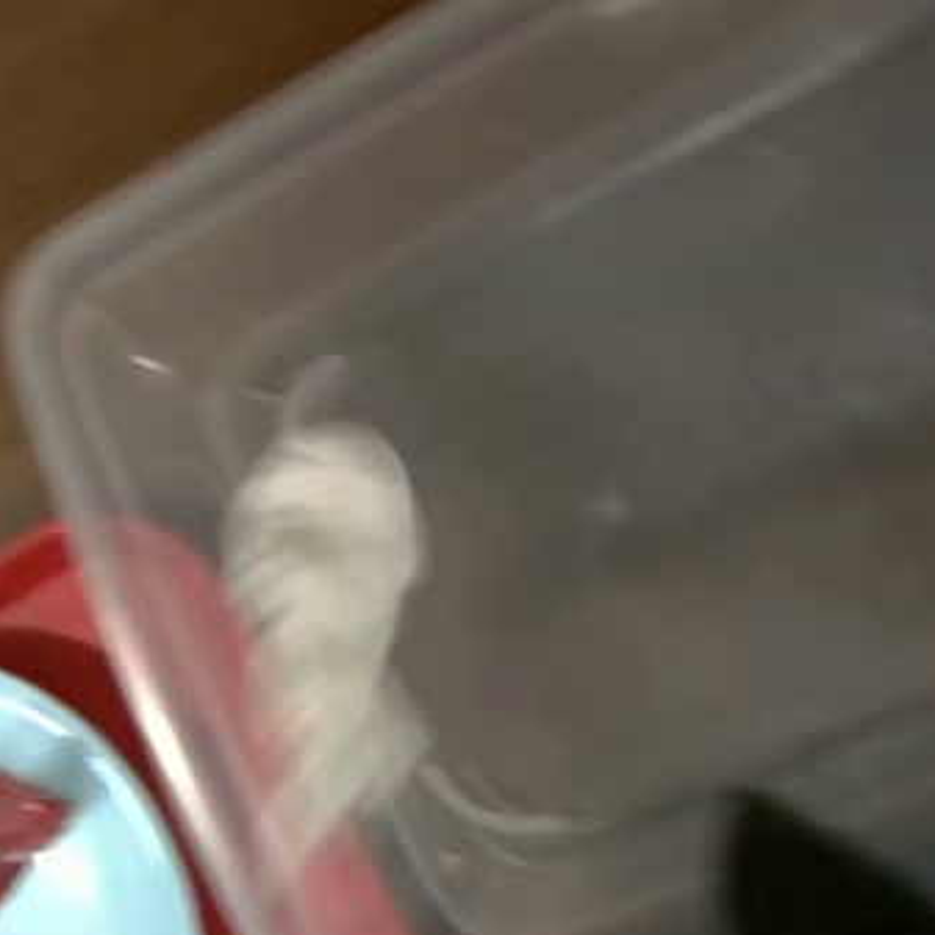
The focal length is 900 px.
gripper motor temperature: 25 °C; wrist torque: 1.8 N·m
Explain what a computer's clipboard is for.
A clipboard temporarily holds copied or cut data so that it can be pasted elsewhere.

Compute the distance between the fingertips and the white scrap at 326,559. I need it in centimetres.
17

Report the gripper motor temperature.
The gripper motor temperature is 25 °C.

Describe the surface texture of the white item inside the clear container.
Crumpled, with soft folds

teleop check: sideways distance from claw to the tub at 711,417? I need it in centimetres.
right by 10

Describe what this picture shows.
A blurry close-up shows a clear plastic container with a crumpled white item in it, next to a red object and a light blue dish over a brown surface.

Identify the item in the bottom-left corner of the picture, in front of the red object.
It is a shiny, light blue dish, such as a plate or bowl, with something red on it.

